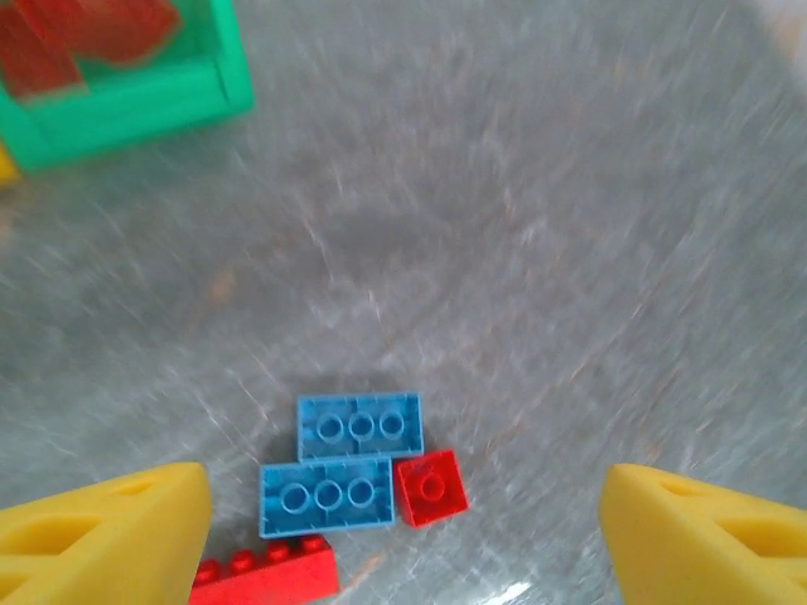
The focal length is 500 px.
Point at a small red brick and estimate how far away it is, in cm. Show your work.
Position in the image: (431, 488)
Edges: (420, 456), (438, 520)
Apparent size = sqrt((438 - 420)^2 + (520 - 456)^2) = 66 px
True size ≈ 3.3 cm
Distance from the camera = focal length * true size / apparent size = 500 * 3.3 / 66 = 25.0 cm
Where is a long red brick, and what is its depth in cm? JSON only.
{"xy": [267, 570], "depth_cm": 21.6}
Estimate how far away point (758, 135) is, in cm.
43.4
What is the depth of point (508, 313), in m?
0.32
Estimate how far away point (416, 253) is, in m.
0.31
